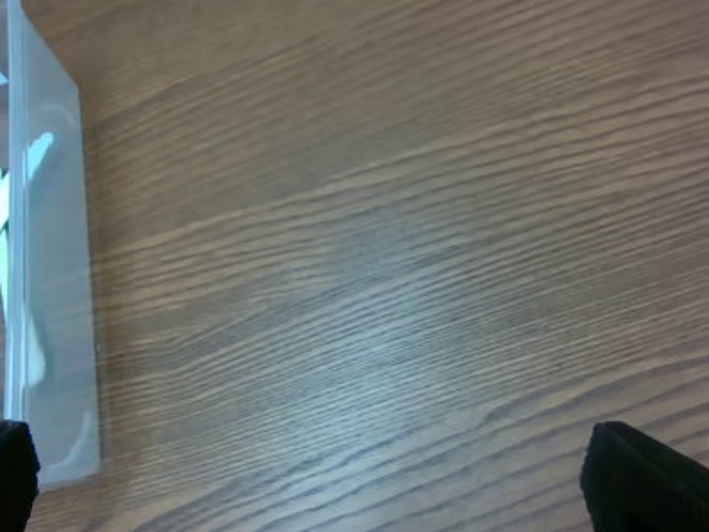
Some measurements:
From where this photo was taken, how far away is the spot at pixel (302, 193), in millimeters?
377 mm
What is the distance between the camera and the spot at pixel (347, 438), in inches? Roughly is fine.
13 in
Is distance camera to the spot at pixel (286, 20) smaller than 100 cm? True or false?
True
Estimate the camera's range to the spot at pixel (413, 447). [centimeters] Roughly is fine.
32 cm
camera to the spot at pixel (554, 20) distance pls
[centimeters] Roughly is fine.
40 cm
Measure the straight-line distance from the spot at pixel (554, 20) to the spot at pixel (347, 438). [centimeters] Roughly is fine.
31 cm
